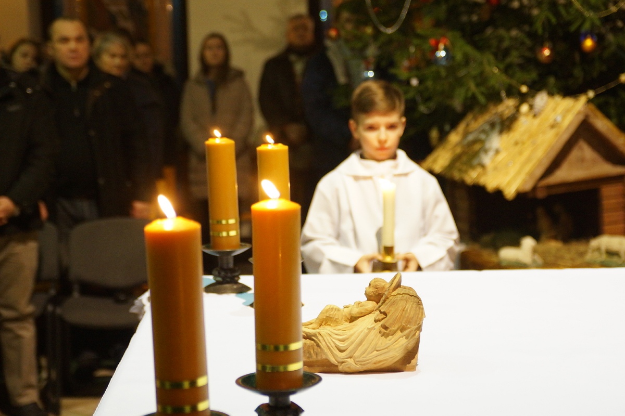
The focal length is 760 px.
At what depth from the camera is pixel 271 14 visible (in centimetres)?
736

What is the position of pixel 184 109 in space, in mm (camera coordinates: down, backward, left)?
(-794, -6117, 1033)

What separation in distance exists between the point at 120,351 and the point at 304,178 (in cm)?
207

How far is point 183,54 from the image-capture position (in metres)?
7.58

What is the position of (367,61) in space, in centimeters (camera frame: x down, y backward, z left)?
(-89, -459, -33)

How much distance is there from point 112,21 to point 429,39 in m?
4.62

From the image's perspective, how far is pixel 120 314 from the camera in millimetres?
4098

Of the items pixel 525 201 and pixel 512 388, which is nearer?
pixel 512 388

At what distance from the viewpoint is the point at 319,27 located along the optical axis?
293 inches

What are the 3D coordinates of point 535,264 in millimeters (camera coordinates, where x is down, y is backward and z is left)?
(282, -3793, -1111)

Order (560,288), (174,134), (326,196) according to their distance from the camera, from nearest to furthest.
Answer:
1. (560,288)
2. (326,196)
3. (174,134)

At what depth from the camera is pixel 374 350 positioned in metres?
1.46

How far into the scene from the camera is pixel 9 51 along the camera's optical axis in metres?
6.38

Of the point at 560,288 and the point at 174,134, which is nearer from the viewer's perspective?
the point at 560,288

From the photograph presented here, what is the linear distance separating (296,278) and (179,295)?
18 cm

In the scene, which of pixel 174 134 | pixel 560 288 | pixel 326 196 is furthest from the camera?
pixel 174 134

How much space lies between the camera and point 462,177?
13.1ft

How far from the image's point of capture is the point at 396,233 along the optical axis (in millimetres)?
3279

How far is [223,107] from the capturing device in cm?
604

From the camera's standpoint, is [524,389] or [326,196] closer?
[524,389]

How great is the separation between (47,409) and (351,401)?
127 inches

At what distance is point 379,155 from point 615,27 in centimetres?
187

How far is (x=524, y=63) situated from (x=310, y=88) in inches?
54.5
